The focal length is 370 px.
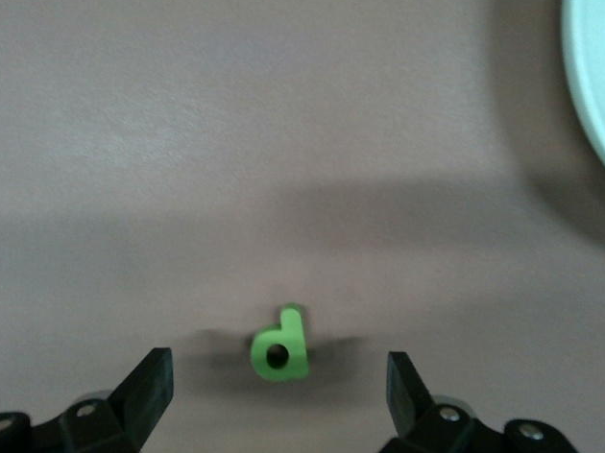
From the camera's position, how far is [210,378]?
0.17 m

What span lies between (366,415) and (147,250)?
126 millimetres

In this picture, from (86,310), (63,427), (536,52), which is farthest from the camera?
(86,310)

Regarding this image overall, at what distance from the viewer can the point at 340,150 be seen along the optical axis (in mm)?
155

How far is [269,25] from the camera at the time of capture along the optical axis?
14.8cm

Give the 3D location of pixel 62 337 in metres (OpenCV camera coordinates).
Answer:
(-0.111, 0.051, 0.171)

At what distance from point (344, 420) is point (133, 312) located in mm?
110

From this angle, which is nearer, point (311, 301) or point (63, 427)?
point (63, 427)

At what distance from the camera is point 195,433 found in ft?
0.58

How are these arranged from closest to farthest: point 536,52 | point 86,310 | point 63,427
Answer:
point 63,427 → point 536,52 → point 86,310

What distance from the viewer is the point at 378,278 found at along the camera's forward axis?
0.16 meters

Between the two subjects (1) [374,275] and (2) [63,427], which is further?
(1) [374,275]

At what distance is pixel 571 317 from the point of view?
16.3cm

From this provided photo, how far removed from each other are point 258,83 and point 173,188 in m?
0.06

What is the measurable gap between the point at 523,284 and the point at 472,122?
74 mm

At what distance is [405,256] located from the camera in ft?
0.53

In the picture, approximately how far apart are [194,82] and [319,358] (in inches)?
5.17

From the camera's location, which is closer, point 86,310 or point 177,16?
point 177,16

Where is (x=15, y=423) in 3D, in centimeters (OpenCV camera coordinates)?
(-7.5, 5.2, 9.7)

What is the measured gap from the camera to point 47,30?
0.493ft

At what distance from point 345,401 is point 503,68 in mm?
159

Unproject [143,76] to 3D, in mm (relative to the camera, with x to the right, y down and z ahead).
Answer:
(-65, -62, 152)

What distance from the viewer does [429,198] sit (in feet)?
0.51
